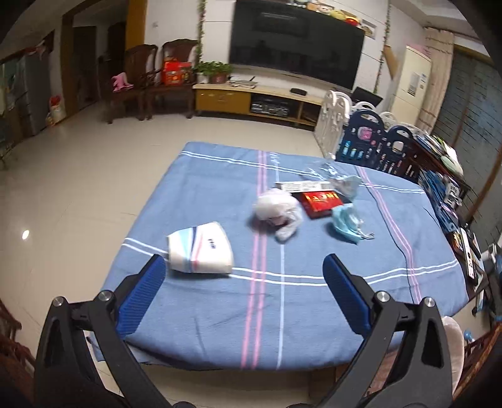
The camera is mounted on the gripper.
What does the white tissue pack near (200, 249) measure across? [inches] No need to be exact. 3 in
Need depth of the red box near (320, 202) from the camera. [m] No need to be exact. 0.38 m
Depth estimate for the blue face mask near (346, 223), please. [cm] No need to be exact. 33 cm
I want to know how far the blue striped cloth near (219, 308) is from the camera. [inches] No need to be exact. 9 in
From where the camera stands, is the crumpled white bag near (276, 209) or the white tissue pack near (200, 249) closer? the white tissue pack
